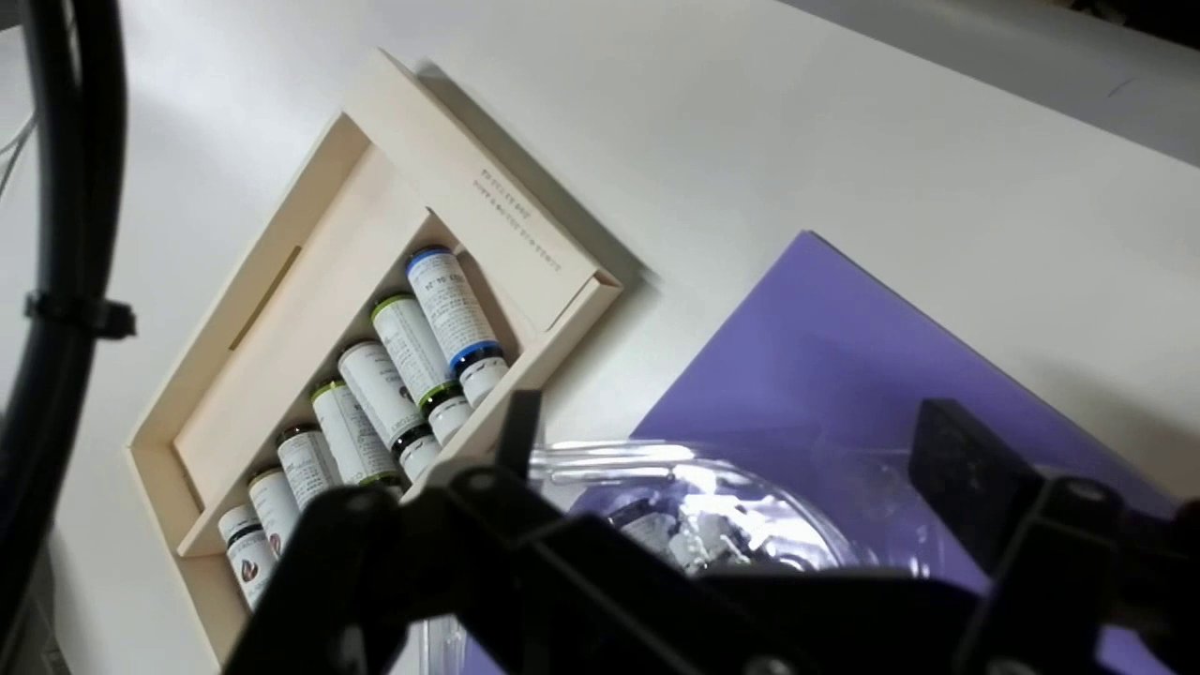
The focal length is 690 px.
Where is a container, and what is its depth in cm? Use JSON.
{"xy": [464, 334], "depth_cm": 29.8}
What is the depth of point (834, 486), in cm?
23.6
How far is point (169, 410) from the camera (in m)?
0.413
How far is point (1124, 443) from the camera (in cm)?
20.2
